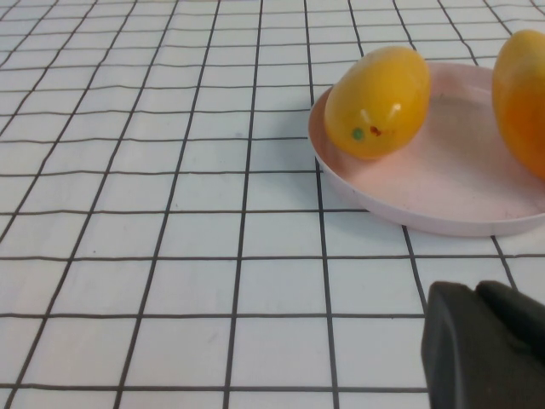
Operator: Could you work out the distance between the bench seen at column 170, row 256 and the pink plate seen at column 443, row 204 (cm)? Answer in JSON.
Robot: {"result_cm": 16.6}
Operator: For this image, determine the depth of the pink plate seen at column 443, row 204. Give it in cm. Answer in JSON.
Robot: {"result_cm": 31.3}
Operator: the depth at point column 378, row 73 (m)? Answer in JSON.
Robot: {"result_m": 0.308}
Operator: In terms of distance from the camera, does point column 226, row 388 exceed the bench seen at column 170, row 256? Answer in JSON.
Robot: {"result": false}
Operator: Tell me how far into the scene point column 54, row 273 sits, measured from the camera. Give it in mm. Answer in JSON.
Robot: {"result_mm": 291}
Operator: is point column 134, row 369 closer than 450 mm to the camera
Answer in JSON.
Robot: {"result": true}
